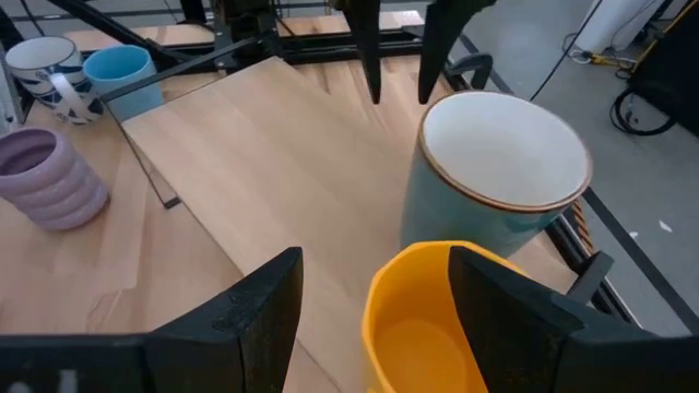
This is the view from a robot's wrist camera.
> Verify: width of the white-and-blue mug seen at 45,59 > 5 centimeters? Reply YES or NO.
YES
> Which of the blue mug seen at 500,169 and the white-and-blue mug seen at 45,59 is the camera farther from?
The white-and-blue mug
